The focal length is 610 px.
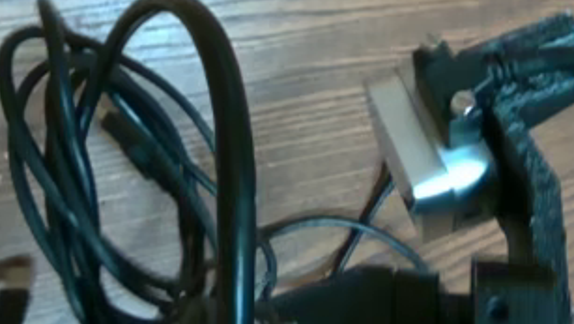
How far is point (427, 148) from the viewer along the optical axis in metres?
0.15

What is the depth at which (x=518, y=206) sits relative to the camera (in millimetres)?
152

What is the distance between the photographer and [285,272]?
12.85 inches

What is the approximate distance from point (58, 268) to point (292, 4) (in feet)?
0.56

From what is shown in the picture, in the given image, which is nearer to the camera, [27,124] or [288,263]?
[27,124]

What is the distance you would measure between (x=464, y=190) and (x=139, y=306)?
0.651 feet

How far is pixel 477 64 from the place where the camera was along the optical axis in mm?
157

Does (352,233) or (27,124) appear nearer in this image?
(27,124)

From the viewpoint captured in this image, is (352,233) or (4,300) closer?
(4,300)

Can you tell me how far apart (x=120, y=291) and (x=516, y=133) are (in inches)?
8.31

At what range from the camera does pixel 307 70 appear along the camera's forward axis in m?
0.32

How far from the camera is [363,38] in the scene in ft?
1.07

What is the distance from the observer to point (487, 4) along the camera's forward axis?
35.0cm

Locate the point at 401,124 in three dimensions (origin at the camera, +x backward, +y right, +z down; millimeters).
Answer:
(-157, 29, -10)

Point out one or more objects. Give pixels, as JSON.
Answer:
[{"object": "cables", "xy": [240, 182]}]

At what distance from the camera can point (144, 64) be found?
286mm

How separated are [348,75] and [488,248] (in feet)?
0.45

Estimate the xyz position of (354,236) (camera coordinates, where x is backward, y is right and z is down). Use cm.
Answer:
(-33.8, 3.6, 4.0)
